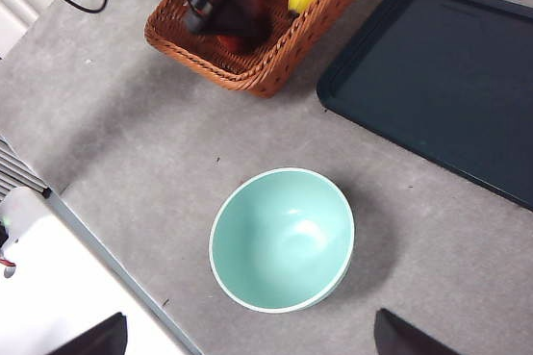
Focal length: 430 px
Should a centred tool travel away from or towards the right side of the frame to grab the dark tray seen at 445,71? towards
To centre the dark tray seen at 445,71 in the photo, should the dark tray seen at 445,71 be slid left or right, as seen from the camera? left
